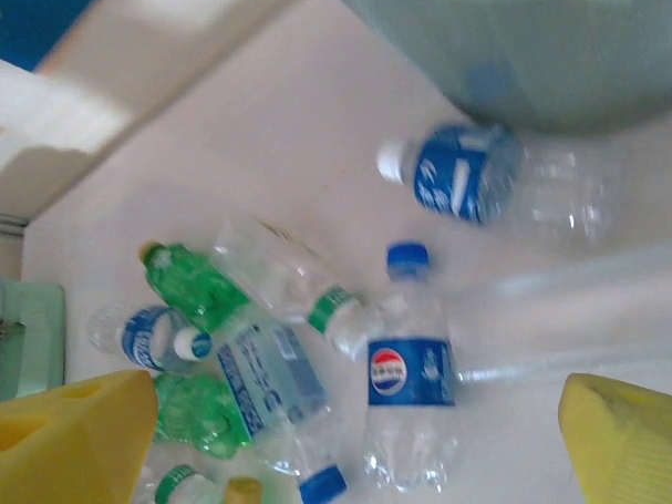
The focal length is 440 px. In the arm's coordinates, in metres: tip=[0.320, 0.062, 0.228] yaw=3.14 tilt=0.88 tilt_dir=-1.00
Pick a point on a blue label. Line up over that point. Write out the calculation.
Blue label: at (410, 368)
Spot straight below the gripper: (549, 360)
Offset right in the picture ≈ -0.071 m
Offset up in the picture ≈ -0.004 m
Picture right, in the arm's axes = (cos(yaw), sin(yaw)) = (cos(3.14), sin(3.14)) = (-1.000, 0.002)
Picture up, in the arm's axes = (-sin(yaw), cos(yaw)) = (-0.002, -1.000)
Move = offset right · picture right + offset up · picture up = -0.071 · (-1.000, 0.002) + (-0.004) · (-0.002, -1.000) = (0.071, 0.004) m
Target = tip + move = (0.320, 0.062) + (0.071, 0.004) = (0.391, 0.066) m
Distance to move = √(0.071² + 0.004²) = 0.071 m
Lined up before the move (within 0.02 m)? 0.071 ≥ 0.02, so no
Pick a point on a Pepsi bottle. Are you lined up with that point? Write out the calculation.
Pepsi bottle: at (412, 434)
Spot straight below the gripper: (549, 360)
Offset right in the picture ≈ -0.071 m
Offset up in the picture ≈ -0.042 m
Picture right, in the arm's axes = (cos(yaw), sin(yaw)) = (cos(3.14), sin(3.14)) = (-1.000, 0.002)
Picture up, in the arm's axes = (-sin(yaw), cos(yaw)) = (-0.002, -1.000)
Move = offset right · picture right + offset up · picture up = -0.071 · (-1.000, 0.002) + (-0.042) · (-0.002, -1.000) = (0.071, 0.042) m
Target = tip + move = (0.320, 0.062) + (0.071, 0.042) = (0.391, 0.104) m
Distance to move = √(0.071² + 0.042²) = 0.082 m
Lined up (within 0.02 m)? 0.082 ≥ 0.02, so no
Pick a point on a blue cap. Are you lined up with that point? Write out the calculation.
Blue cap: at (323, 486)
Spot straight below the gripper: (549, 360)
Offset right in the picture ≈ -0.148 m
Offset up in the picture ≈ -0.087 m
Picture right, in the arm's axes = (cos(yaw), sin(yaw)) = (cos(3.14), sin(3.14)) = (-1.000, 0.002)
Picture up, in the arm's axes = (-sin(yaw), cos(yaw)) = (-0.002, -1.000)
Move = offset right · picture right + offset up · picture up = -0.148 · (-1.000, 0.002) + (-0.087) · (-0.002, -1.000) = (0.148, 0.087) m
Target = tip + move = (0.320, 0.062) + (0.148, 0.087) = (0.468, 0.149) m
Distance to move = √(0.148² + 0.087²) = 0.172 m
Lined up (within 0.02 m)? 0.172 ≥ 0.02, so no
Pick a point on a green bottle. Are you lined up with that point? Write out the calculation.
Green bottle: at (181, 274)
Spot straight below the gripper: (549, 360)
Offset right in the picture ≈ -0.306 m
Offset up in the picture ≈ 0.073 m
Picture right, in the arm's axes = (cos(yaw), sin(yaw)) = (cos(3.14), sin(3.14)) = (-1.000, 0.002)
Picture up, in the arm's axes = (-sin(yaw), cos(yaw)) = (-0.002, -1.000)
Move = offset right · picture right + offset up · picture up = -0.306 · (-1.000, 0.002) + 0.073 · (-0.002, -1.000) = (0.306, -0.074) m
Target = tip + move = (0.320, 0.062) + (0.306, -0.074) = (0.626, -0.012) m
Distance to move = √(0.306² + (-0.074)²) = 0.315 m
Lined up (within 0.02 m)? 0.315 ≥ 0.02, so no
